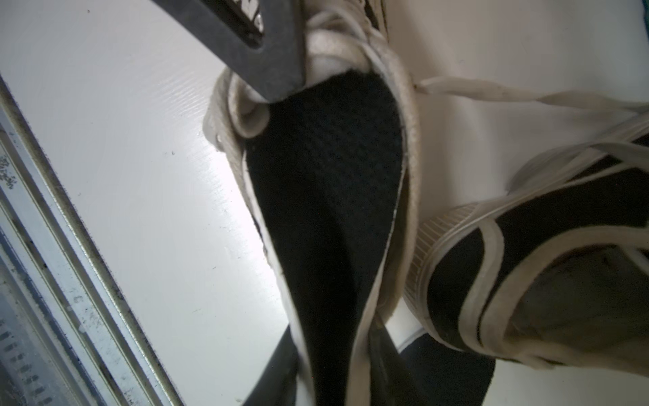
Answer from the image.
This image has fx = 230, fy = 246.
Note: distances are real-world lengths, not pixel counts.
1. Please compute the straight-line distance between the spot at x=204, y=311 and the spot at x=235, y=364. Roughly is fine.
5 centimeters
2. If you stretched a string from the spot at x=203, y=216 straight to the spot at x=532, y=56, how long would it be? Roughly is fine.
26 centimeters
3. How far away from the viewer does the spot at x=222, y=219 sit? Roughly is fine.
18 centimeters
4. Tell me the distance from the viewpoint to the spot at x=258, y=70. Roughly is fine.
7 centimeters
